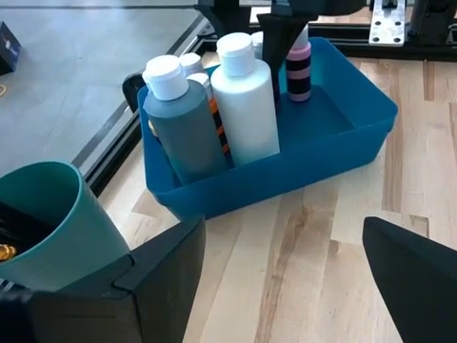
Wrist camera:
### After a horizontal flip of the picture, which one should I tell a viewer is the rightmost, the white bottle at <242, 86> or the white cap at <164, 77>?
the white cap

### From the camera's view, does putting your hand on the left side of the white cap at <164, 77> and pushing move the white cap at <164, 77> toward the white bottle at <242, 86>?
yes

